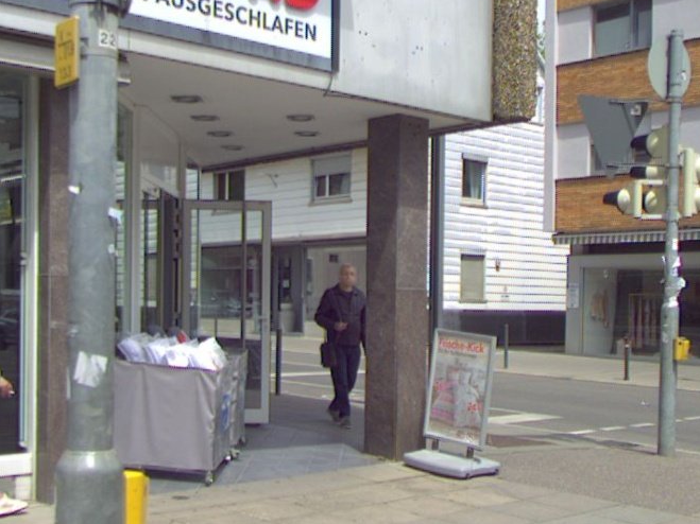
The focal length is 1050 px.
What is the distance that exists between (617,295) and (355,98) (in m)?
21.0

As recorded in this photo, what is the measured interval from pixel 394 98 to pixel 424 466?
289 cm

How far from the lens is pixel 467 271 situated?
105 feet

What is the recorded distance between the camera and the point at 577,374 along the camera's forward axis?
21.3 meters

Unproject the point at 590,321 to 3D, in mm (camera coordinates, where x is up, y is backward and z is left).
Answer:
(-1506, -27542, -6160)

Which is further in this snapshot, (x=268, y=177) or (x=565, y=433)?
(x=268, y=177)

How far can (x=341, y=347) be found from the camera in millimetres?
11255

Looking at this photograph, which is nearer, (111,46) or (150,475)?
(111,46)

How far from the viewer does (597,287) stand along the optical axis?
2780cm

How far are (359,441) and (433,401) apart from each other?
1.01 m

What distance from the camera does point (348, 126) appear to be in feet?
32.9

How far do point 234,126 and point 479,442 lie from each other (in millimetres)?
3727

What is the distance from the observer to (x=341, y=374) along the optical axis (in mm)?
11229

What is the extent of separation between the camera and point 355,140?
10.8m

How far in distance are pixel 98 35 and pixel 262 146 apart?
353 inches

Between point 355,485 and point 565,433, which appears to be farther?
point 565,433

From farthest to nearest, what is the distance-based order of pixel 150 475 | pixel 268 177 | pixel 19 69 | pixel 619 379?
pixel 268 177 → pixel 619 379 → pixel 150 475 → pixel 19 69

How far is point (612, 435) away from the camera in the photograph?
37.4 ft

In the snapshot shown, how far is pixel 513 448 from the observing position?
9768 mm

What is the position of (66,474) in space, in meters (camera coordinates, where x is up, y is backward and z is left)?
(-1.35, -6.79, 1.87)

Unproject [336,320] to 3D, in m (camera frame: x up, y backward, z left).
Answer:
(-0.61, -11.19, 0.15)

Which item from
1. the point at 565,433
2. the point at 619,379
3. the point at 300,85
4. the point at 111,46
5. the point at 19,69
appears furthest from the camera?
the point at 619,379

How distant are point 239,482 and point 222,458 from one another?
32.0 inches
